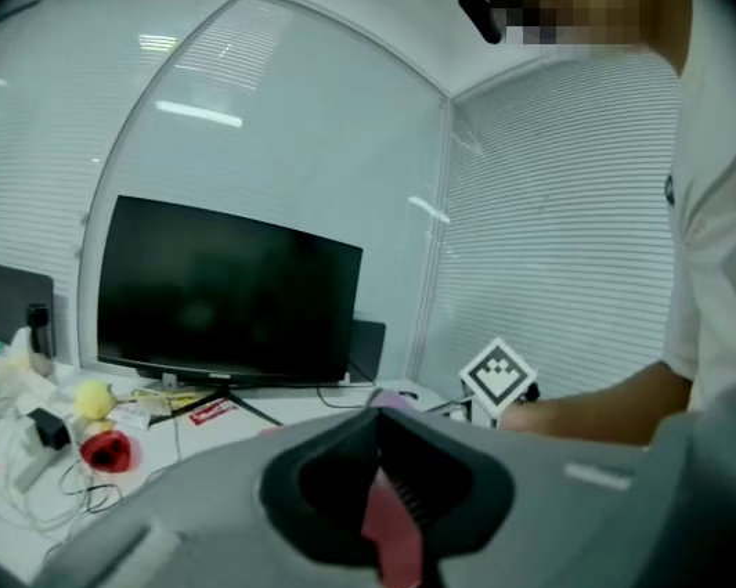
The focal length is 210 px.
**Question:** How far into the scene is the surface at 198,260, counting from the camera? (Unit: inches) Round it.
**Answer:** ~16 in

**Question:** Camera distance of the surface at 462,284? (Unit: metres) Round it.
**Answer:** ~0.88 m

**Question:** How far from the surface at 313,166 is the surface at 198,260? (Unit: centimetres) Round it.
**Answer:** ~52 cm

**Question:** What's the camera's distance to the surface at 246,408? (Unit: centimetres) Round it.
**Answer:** ~47 cm

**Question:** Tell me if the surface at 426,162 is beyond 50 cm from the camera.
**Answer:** yes

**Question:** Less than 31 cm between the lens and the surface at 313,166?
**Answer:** no

